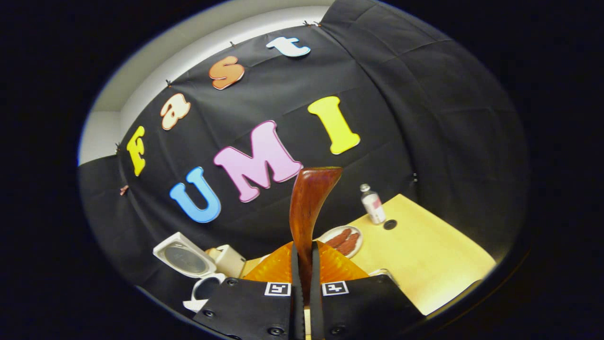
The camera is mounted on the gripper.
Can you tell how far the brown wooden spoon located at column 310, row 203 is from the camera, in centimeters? About 10.2 centimeters from the camera.
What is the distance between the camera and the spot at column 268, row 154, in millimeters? Roughly 670 millimeters.
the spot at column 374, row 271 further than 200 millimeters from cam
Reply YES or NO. YES
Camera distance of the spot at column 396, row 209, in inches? Estimated at 19.4 inches.
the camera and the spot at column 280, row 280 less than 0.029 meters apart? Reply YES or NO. NO
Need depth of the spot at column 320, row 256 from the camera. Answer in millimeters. 102 millimeters, roughly.
